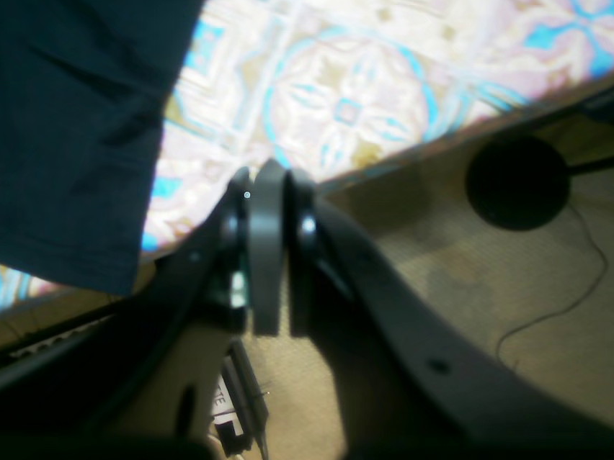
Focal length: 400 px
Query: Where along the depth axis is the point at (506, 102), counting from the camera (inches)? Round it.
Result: Around 8 in
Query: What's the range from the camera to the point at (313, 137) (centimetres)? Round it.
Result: Around 20 cm
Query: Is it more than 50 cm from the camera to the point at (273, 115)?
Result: No
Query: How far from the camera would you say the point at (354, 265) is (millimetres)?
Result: Around 77 mm
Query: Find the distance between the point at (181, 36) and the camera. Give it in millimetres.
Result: Around 201 mm
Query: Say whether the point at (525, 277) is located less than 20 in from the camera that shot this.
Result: No
